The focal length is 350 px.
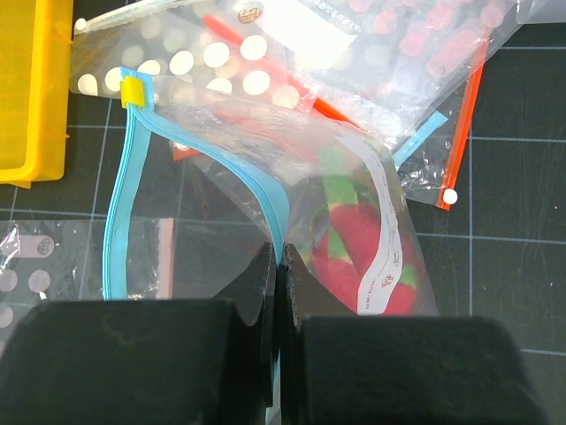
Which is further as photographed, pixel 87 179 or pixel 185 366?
pixel 87 179

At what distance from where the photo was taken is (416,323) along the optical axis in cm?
3.4

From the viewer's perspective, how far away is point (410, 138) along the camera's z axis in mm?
372

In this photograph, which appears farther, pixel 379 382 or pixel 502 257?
pixel 502 257

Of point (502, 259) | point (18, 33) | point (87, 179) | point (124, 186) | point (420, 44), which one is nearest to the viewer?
point (124, 186)

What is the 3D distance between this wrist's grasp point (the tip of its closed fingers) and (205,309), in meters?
0.115

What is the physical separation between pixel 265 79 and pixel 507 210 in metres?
0.287

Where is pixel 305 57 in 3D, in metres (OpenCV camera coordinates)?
(0.024, -0.175, 0.391)

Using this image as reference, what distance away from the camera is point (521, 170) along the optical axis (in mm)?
362

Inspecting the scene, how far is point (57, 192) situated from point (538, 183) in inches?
21.13

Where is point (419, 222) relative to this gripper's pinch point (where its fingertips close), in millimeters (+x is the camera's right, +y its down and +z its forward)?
(145, -7, 214)

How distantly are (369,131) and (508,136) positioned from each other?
0.494ft

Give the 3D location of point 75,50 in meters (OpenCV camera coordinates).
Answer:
(-0.258, -0.200, 0.423)

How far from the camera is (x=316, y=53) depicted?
1.284 feet

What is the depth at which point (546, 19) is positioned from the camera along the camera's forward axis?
366 mm

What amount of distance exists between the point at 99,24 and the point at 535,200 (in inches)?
21.23

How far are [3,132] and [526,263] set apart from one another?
61.6 cm

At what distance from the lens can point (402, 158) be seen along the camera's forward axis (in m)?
0.370

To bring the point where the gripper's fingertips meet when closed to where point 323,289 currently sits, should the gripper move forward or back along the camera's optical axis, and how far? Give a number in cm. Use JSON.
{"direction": "back", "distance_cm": 5.4}

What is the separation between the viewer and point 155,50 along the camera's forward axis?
417mm

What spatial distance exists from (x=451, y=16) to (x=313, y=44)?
0.505ft

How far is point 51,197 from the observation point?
40.7cm

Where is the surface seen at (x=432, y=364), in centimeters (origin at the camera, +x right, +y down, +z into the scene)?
(1.3, 1.4, 3.1)

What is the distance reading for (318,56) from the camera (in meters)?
0.391

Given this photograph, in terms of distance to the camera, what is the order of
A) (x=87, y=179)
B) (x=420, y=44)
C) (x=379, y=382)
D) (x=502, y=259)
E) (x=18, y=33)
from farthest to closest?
(x=18, y=33) → (x=87, y=179) → (x=420, y=44) → (x=502, y=259) → (x=379, y=382)

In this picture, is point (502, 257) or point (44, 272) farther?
point (44, 272)

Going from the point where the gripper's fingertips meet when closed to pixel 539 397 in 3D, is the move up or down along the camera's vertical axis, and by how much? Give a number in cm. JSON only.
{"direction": "down", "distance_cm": 15.9}
